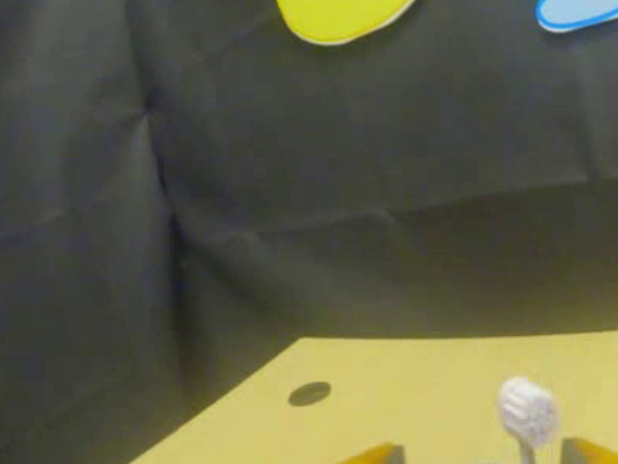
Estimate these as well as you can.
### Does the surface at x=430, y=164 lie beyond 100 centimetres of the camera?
no

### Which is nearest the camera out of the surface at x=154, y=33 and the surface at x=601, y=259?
the surface at x=601, y=259

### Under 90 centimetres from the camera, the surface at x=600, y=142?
yes

